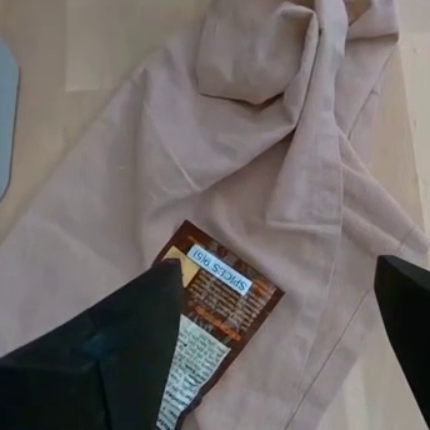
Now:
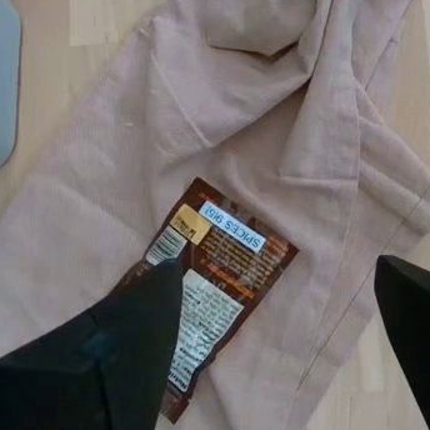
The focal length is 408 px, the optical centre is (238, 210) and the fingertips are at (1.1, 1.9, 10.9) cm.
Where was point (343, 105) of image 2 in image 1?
[326, 153]
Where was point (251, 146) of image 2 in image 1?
[239, 192]
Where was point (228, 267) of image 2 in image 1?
[215, 309]
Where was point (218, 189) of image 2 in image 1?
[206, 232]
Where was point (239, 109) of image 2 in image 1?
[227, 155]
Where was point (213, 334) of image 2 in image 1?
[199, 377]
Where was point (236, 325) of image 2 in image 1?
[223, 368]
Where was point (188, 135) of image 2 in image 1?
[177, 180]
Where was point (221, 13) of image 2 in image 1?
[212, 64]
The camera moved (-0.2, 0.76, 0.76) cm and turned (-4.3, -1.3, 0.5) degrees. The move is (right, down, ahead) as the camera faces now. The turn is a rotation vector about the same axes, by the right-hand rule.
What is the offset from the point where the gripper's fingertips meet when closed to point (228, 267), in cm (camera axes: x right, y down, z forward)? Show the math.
In image 1: (215, 309)
Lens distortion: small, but the shift is too small to rely on once the turn is undone
Depth by eye ~ 23.7 cm
Right of the camera = (x - centre x) * depth / focal length = (228 - 238) * 23.7 / 408 = -0.6 cm
Down from the camera = (y - centre y) * depth / focal length = (267 - 210) * 23.7 / 408 = 3.3 cm
Offset = (right, down, depth) - fingertips = (-0.6, 3.3, 23.7) - (1.1, 1.9, 10.9) = (-1.7, 1.4, 12.8) cm
Is that point where the fingertips would close? no
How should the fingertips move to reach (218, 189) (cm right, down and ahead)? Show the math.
In image 1: (206, 232)
Lens distortion: small
Without the rotation = (206, 232) rotated by (4.3, 1.3, -0.5) degrees = (215, 202)
Disparity in y = 202 - 189 = 13 px
Pixels from centre = 202 - 210 = -8 px
Depth = (focal length * move down - pixels from centre * move ahead) / disparity = (408 * 0.76 - (-8) * 0.76) / 13 = (310.08 - (-6.08)) / 13 = 316.16 / 13 = 24.3 cm
Right of the camera = (x - centre x) * depth / focal length = (218 - 238) * 24.3 / 408 = -1.2 cm
Down from the camera = (y - centre y) * depth / focal length = (189 - 210) * 24.3 / 408 = -1.3 cm
Offset = (right, down, depth) - fingertips = (-1.2, -1.3, 24.3) - (1.1, 1.9, 10.9) = (-2.3, -3.2, 13.4) cm
Is that point where the fingertips would close? no
